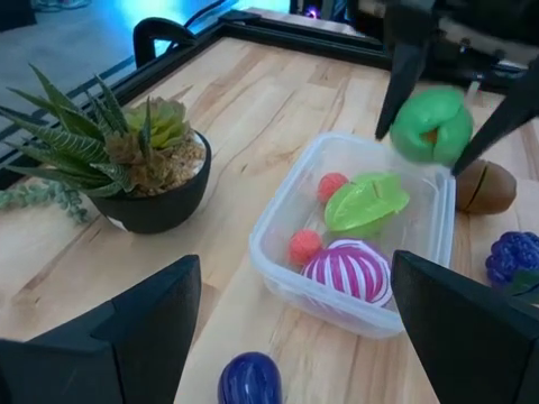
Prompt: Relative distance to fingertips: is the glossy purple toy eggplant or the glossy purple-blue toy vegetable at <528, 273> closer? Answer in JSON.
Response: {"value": "glossy purple toy eggplant"}

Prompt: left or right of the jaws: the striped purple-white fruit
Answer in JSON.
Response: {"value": "right"}

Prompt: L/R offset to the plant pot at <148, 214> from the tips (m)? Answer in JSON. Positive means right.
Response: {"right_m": -0.092}

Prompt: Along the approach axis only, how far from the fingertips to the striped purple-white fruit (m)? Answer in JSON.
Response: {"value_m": 0.110}

